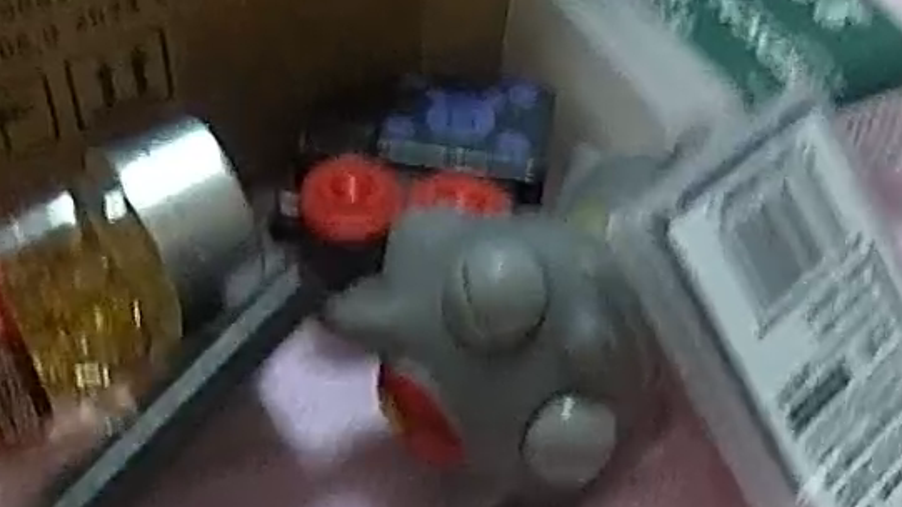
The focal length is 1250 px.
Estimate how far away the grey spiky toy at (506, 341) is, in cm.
21.2
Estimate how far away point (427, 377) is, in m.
0.20
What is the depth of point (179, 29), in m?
0.22
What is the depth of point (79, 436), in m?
0.23
